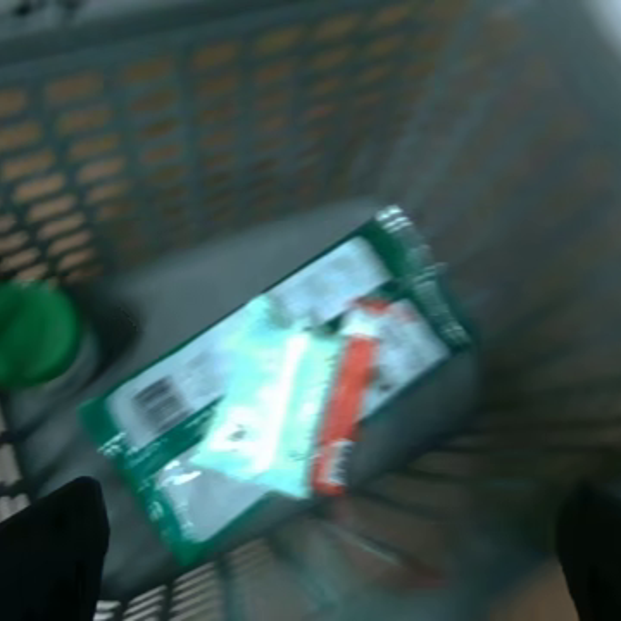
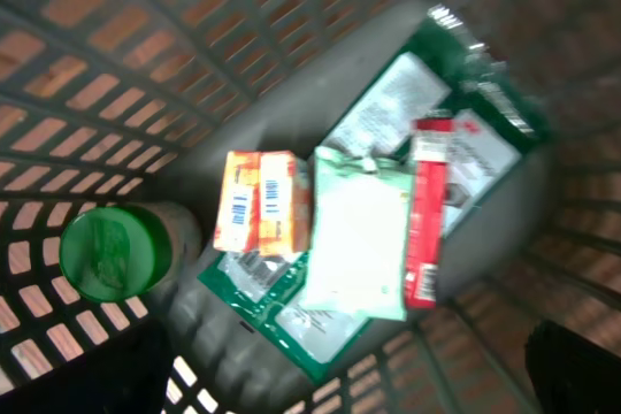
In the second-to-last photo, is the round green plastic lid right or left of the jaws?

left

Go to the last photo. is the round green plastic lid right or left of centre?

left

